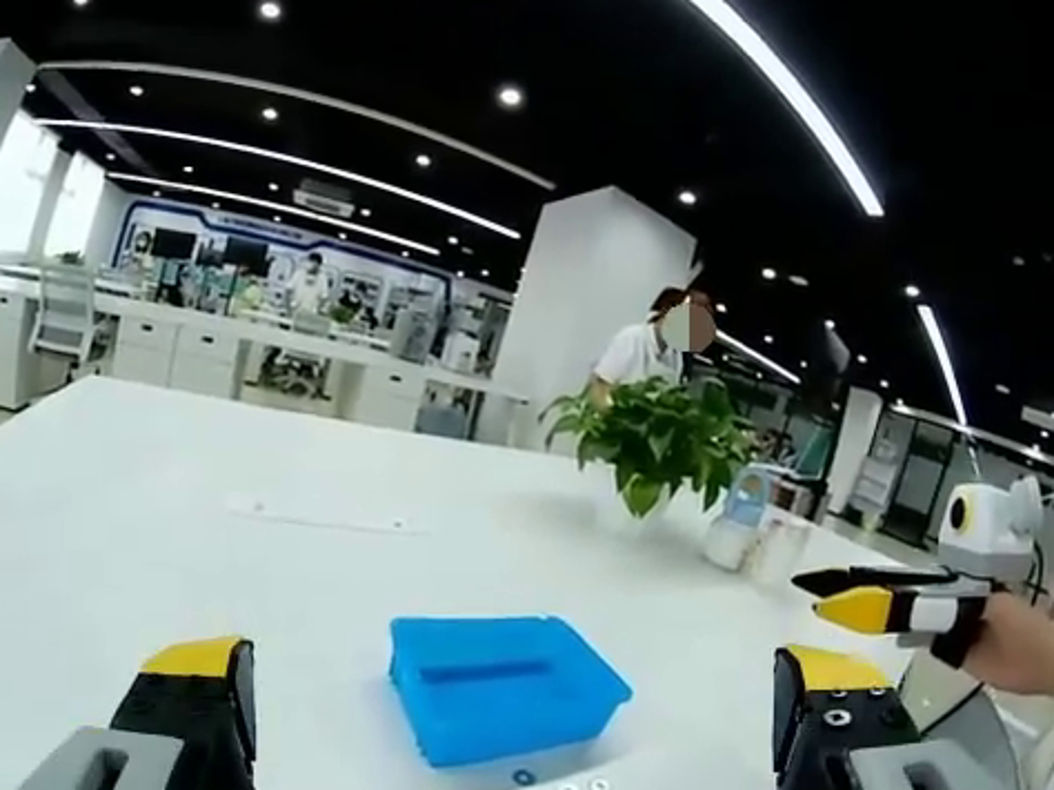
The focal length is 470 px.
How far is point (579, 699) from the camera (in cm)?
35.6
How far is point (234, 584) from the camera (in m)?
0.370
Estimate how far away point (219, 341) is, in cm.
214.3
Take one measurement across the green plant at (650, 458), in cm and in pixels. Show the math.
Real size ≈ 22.7 cm
Edges: (641, 382), (657, 504)
Size in pixels = sqrt((657 - 641)^2 + (504 - 382)^2) = 123 px
